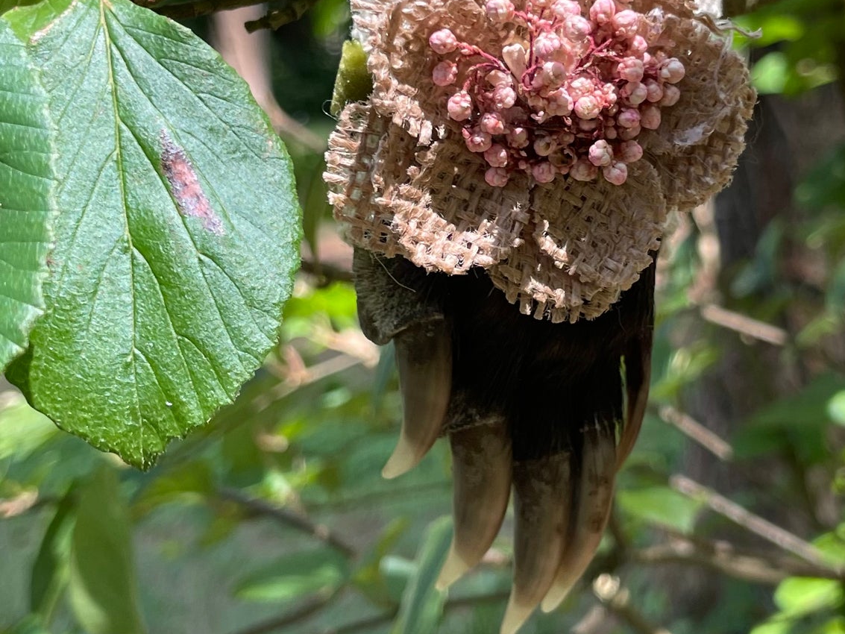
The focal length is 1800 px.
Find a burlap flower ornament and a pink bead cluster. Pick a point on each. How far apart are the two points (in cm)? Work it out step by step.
Burlap flower ornament: at (527, 198), depth ≈ 31.0 cm
Pink bead cluster: at (558, 86), depth ≈ 30.5 cm
Difference in the image plane ≈ 2.0 cm
Depth difference = 31.0 - 30.5 = 0.5 cm
Straight-line distance = √(difference in the image plane² + depth difference²) = √(2.0² + 0.5²) = 2.1 cm
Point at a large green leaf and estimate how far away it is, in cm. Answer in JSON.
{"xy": [154, 225], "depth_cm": 31.1}
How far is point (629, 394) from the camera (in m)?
0.341
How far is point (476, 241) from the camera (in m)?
0.303
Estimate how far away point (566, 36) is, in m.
0.307
